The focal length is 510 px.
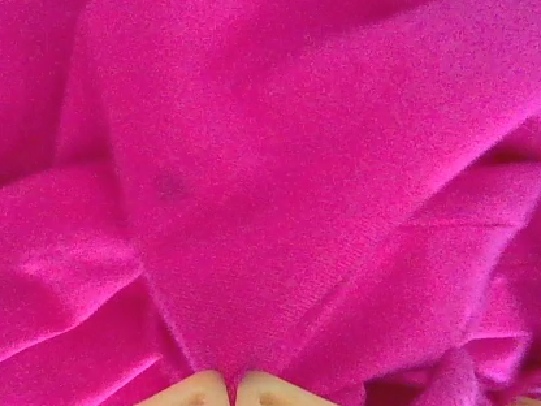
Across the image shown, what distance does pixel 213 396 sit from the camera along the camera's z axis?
0.079 meters

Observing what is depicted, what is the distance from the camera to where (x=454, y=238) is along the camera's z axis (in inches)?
7.15

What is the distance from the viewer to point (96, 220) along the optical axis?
0.140 meters

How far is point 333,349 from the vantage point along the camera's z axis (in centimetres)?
16.8

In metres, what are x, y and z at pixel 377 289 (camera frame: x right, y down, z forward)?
(0.036, 0.029, 0.174)

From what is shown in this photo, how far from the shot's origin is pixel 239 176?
142 mm

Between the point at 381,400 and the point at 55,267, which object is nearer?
the point at 55,267

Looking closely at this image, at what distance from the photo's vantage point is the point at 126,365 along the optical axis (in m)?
0.153

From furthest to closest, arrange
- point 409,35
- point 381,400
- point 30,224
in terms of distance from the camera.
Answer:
point 381,400
point 409,35
point 30,224

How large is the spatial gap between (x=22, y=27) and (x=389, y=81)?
0.105 metres

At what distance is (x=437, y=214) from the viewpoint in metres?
0.178

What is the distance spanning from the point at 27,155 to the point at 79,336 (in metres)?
0.057

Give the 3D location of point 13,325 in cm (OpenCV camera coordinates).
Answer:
(-7.0, 3.4, 13.4)

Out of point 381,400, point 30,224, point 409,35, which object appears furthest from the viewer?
point 381,400

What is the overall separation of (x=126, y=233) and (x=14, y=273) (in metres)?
0.032

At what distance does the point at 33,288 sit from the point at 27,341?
0.015 metres

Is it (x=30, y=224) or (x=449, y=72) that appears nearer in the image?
(x=30, y=224)

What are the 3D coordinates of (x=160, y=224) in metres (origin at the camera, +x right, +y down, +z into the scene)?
(-0.030, 0.006, 0.138)

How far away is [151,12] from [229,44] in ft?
0.077

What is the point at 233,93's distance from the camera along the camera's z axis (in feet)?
0.479

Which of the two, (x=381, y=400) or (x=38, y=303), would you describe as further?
(x=381, y=400)

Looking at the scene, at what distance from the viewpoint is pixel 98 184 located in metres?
0.144
